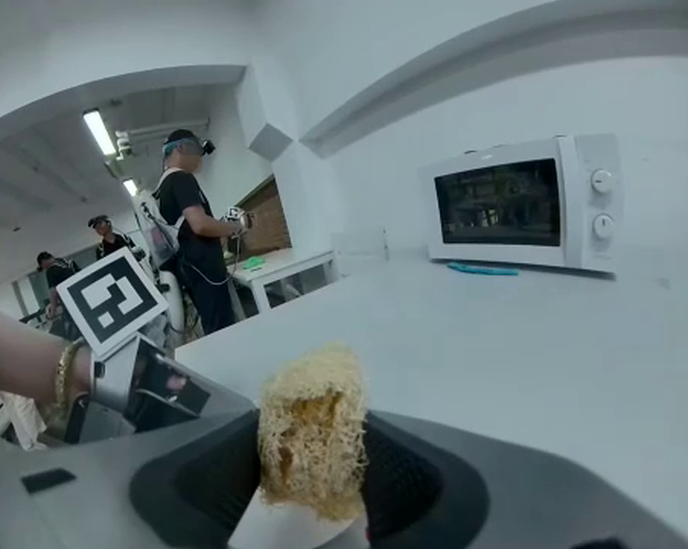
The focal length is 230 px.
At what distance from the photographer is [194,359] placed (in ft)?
1.035

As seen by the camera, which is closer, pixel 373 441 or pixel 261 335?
pixel 373 441

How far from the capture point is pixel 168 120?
8.014 feet

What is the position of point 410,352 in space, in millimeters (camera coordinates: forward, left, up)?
(257, -79, -88)

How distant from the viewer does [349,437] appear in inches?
3.29

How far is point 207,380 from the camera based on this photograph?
0.157 m

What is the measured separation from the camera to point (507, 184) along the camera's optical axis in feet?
1.339

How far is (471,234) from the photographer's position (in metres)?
0.502

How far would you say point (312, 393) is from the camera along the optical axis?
0.090 meters

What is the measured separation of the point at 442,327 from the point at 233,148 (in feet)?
9.102

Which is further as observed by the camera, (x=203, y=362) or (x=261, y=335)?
(x=261, y=335)

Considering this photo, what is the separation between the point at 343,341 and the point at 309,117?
4.472ft

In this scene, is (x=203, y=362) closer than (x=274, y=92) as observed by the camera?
Yes

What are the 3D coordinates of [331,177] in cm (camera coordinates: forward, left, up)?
(145.3, 7.2, 63.6)

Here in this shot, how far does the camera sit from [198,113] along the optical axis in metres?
2.534

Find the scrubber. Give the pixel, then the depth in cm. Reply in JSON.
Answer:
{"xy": [311, 437], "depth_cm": 8.3}

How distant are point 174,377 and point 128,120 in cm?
402.2

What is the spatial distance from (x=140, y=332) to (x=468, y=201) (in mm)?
590
